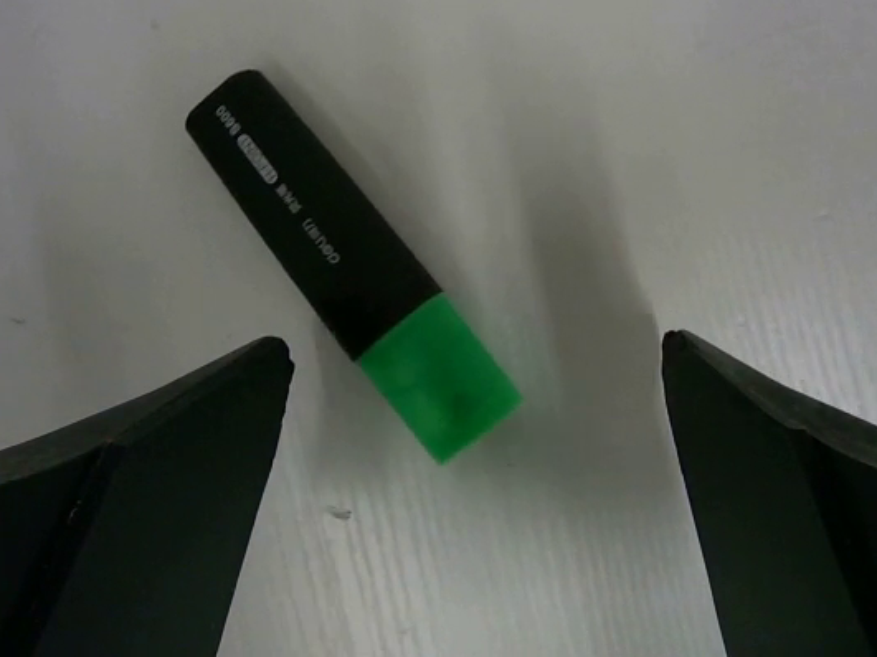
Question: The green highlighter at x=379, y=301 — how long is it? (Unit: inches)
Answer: Approx. 4.0 in

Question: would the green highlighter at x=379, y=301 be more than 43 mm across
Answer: No

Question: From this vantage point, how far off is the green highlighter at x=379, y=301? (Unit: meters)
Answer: Approx. 0.145 m

